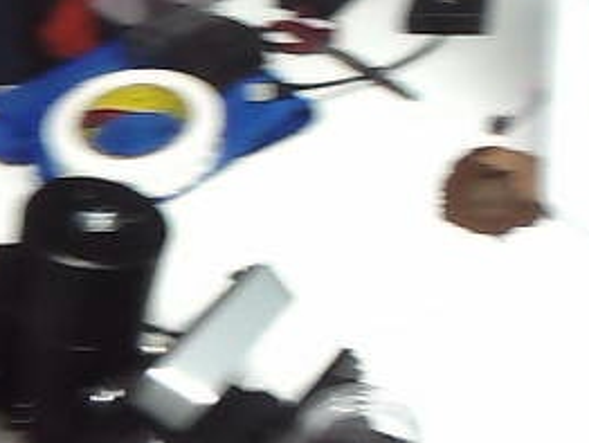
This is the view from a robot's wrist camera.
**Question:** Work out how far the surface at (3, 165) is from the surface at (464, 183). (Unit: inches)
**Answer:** 13.3

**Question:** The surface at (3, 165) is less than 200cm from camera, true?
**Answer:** Yes

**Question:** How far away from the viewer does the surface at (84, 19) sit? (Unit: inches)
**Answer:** 96.8

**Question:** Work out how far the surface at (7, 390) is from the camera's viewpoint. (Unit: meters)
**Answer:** 0.454

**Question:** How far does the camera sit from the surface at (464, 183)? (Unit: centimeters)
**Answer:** 68.9

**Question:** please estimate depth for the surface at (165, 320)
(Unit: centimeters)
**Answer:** 62.6

